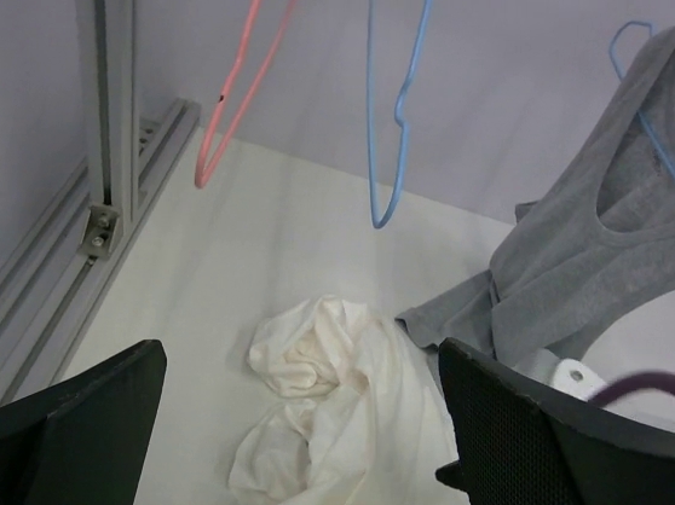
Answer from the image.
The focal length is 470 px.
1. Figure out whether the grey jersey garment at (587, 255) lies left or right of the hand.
right
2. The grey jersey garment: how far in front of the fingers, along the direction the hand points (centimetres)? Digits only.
24.5
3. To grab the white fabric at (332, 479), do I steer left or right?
right
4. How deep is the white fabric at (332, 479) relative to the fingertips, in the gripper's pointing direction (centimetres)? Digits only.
5.1
